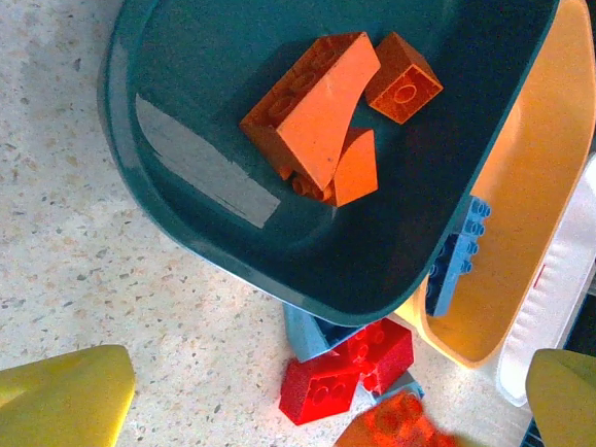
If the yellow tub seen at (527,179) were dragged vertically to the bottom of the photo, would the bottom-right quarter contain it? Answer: Yes
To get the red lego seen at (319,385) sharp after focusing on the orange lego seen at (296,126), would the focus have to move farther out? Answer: Yes
